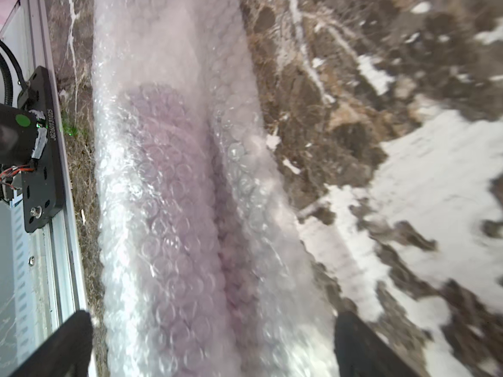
For the dark purple wine bottle at (172, 171) to come early in a sideways sweep across the picture, which side should the sweep start on, right or left? left
Moving sideways, through which edge could the dark purple wine bottle at (172, 171) leave the frame after the shorter trip: left or right? left
